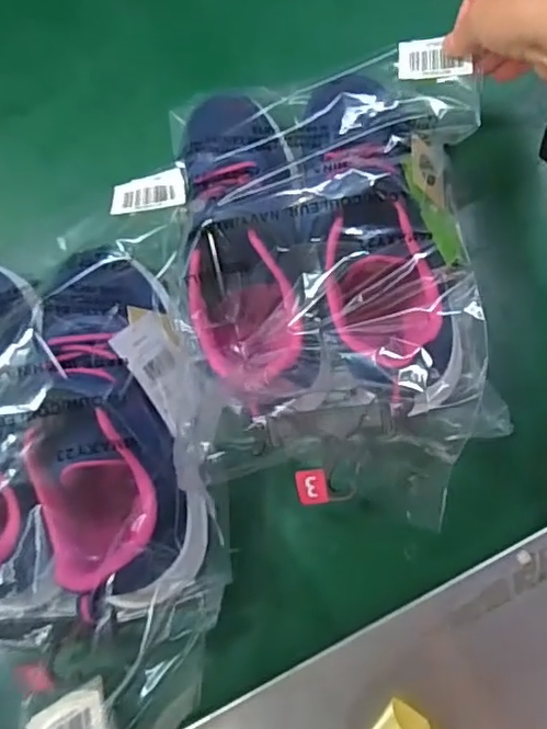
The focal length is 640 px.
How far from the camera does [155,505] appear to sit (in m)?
0.41

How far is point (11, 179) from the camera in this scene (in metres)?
0.55

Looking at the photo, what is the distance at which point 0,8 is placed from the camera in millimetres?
596

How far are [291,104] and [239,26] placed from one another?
0.382ft

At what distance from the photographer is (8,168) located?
1.815 ft

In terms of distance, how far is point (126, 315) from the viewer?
17.29 inches

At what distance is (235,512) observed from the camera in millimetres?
445

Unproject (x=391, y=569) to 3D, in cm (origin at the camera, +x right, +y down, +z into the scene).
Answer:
(8.2, 13.3, 42.2)

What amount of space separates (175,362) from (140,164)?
0.18 metres

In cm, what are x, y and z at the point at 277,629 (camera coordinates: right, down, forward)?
(0.8, 17.0, 43.1)

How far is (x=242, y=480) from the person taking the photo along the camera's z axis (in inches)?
17.55

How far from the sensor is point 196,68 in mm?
545

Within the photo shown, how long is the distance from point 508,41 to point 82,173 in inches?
13.43

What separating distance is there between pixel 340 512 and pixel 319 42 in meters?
0.39

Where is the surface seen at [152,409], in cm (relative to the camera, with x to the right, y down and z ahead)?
(-7.0, 2.6, 42.2)

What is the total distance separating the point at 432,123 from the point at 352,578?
1.017 ft

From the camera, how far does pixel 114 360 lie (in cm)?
41.9
